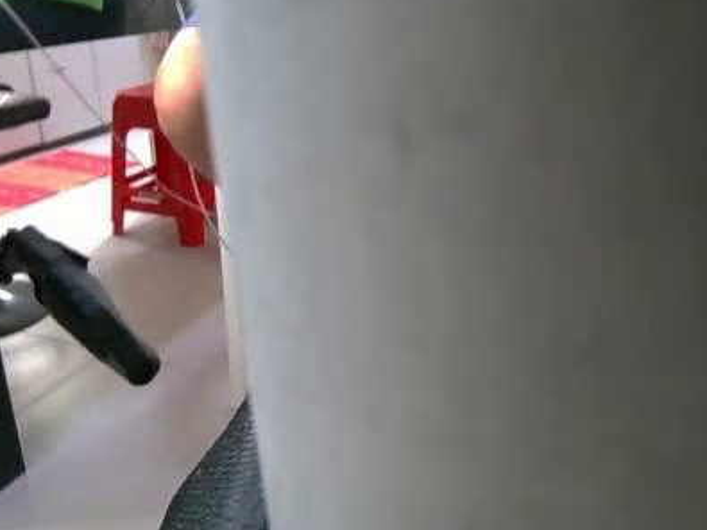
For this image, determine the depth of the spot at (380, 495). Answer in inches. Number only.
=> 2.2
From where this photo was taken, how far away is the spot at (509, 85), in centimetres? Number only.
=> 4.2
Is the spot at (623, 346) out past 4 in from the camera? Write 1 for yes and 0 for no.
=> 0
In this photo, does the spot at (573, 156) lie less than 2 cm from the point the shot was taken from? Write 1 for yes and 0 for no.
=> 0
